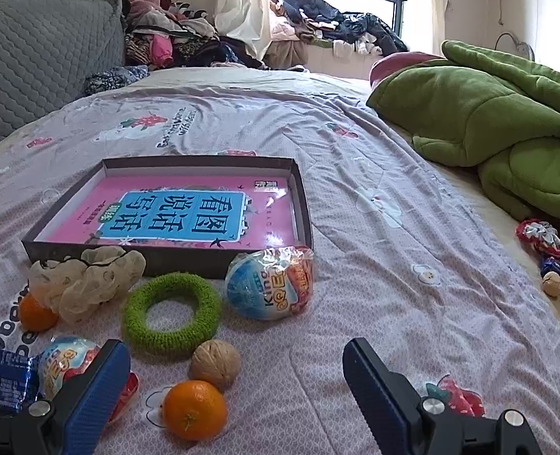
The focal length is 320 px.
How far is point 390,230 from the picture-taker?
0.364 m

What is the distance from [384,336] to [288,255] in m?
0.105

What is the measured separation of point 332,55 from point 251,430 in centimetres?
299.4

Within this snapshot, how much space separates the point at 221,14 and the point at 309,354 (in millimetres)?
2640

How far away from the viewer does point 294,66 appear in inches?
92.42

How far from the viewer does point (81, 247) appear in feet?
0.823

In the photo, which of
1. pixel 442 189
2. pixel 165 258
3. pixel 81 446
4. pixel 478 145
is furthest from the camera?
pixel 478 145

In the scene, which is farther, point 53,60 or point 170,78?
point 170,78

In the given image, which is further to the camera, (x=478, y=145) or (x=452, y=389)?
(x=478, y=145)

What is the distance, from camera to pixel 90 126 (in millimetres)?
639

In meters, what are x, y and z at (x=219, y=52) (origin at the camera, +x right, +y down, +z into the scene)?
(-0.361, -1.169, 1.826)

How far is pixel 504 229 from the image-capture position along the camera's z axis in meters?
0.426

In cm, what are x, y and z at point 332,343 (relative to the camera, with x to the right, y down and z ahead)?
(4.2, 8.7, 22.5)

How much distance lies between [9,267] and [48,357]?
19.9 cm

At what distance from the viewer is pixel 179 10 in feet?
6.853

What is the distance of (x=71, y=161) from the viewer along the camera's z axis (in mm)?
481

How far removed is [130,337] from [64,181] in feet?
1.157

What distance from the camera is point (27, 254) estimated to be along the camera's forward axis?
25.6cm

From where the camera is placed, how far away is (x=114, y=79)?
45.91 inches

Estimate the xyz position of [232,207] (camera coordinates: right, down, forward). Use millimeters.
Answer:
(-59, -25, 382)

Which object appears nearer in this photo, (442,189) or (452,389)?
(452,389)

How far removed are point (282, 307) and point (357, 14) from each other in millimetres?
3373

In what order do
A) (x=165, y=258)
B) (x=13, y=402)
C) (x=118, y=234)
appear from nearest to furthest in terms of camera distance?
1. (x=13, y=402)
2. (x=165, y=258)
3. (x=118, y=234)
